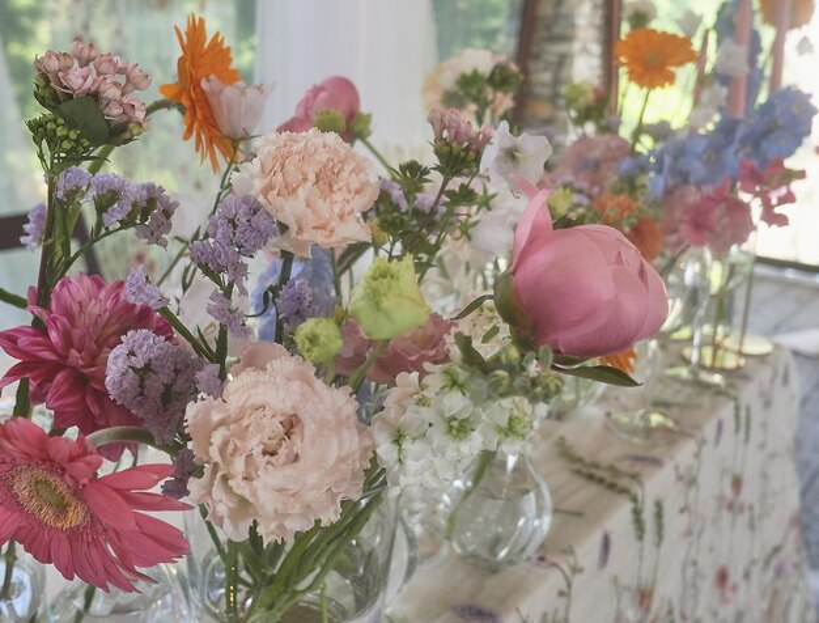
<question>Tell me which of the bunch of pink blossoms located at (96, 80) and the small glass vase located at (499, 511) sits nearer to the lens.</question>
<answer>The bunch of pink blossoms.</answer>
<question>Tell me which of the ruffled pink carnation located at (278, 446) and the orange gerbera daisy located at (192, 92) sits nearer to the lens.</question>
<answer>The ruffled pink carnation.</answer>
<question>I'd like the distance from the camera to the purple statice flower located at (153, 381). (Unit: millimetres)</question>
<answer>637 mm.</answer>
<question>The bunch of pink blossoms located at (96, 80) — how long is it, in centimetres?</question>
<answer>5.2 cm.</answer>
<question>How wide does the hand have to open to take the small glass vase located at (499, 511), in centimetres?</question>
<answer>8.1 cm.</answer>
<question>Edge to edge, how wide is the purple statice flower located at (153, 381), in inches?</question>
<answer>1.7 in.</answer>
